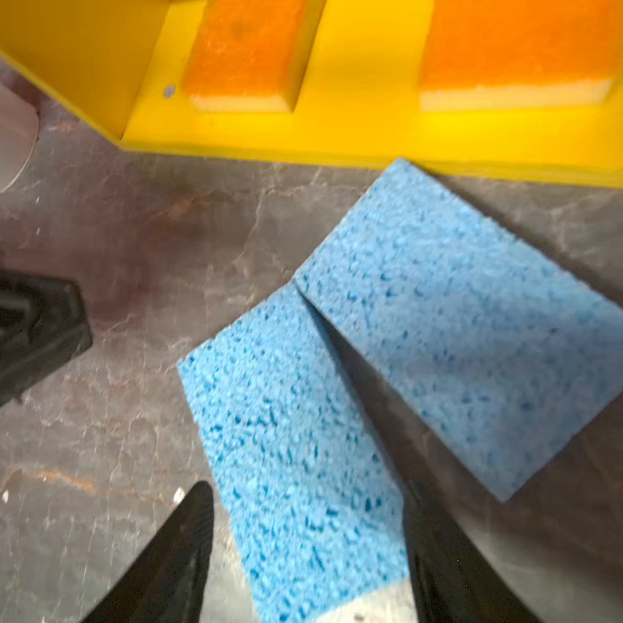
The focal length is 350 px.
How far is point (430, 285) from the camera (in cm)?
15.0
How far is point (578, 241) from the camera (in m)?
0.144
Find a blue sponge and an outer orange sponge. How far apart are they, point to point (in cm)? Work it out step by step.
Blue sponge: pixel (504, 351), depth ≈ 13.4 cm
Outer orange sponge: pixel (515, 53), depth ≈ 13.8 cm
Gap in the image plane ≈ 11.0 cm
Depth gap = 13.8 − 13.4 = 0.4 cm
Total distance = √(gap in the image plane² + depth gap²) = √(11.0² + 0.4²) = 11.0 cm
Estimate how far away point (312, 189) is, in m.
0.196
